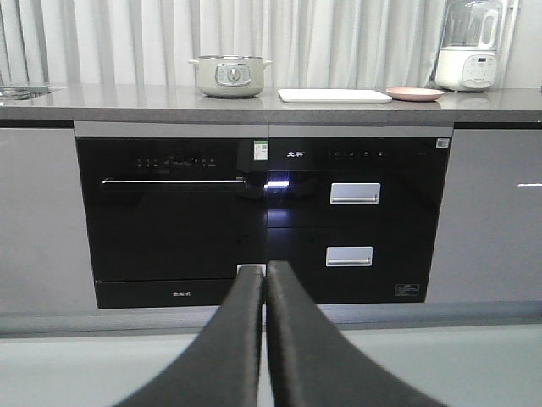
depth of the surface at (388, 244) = 1.43 m
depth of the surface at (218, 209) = 1.34 m
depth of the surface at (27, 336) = 1.49 m
